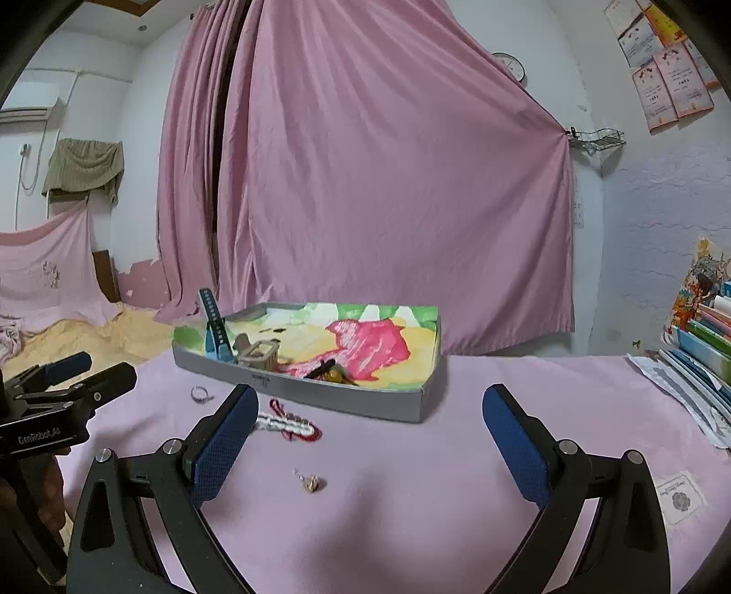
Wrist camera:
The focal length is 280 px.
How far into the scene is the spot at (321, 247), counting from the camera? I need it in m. 1.102
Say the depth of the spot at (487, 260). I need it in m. 1.011
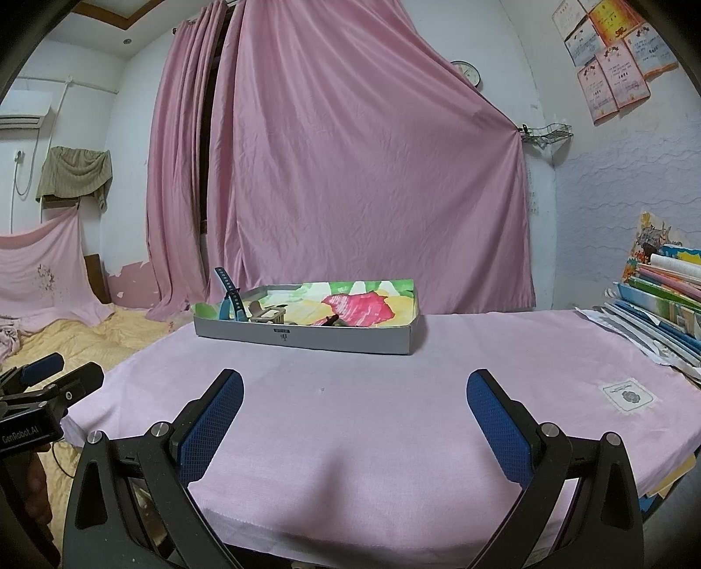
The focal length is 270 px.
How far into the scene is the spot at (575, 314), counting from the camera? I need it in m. 0.383
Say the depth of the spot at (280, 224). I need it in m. 1.160
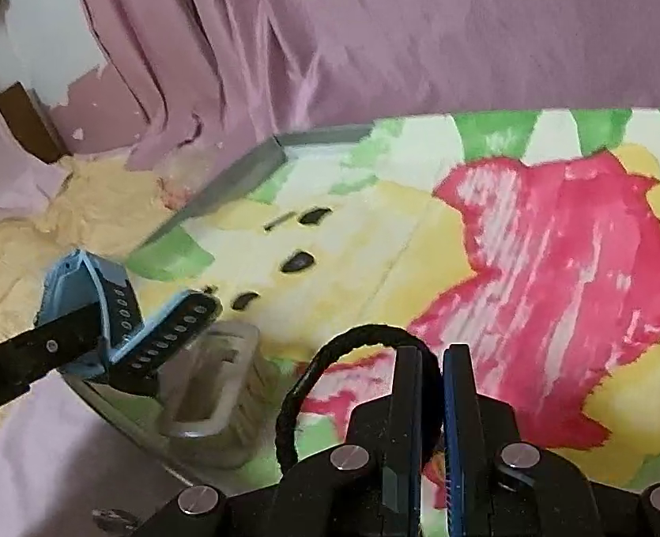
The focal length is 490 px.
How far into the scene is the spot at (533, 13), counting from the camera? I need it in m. 0.708
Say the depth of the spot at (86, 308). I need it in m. 0.194
